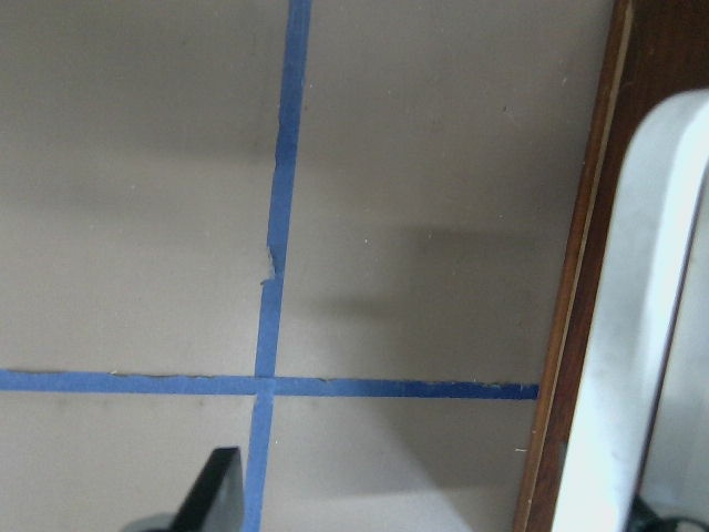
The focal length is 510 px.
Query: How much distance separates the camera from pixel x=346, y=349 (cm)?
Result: Approx. 26.6 centimetres
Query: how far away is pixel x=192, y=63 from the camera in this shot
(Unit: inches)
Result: Approx. 8.7 inches
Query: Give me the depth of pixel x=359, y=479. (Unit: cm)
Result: Approx. 28.2 centimetres
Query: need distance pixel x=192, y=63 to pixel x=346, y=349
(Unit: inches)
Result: Approx. 6.0 inches
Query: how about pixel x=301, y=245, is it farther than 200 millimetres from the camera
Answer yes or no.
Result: Yes
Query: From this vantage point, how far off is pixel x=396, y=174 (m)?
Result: Approx. 0.255 metres
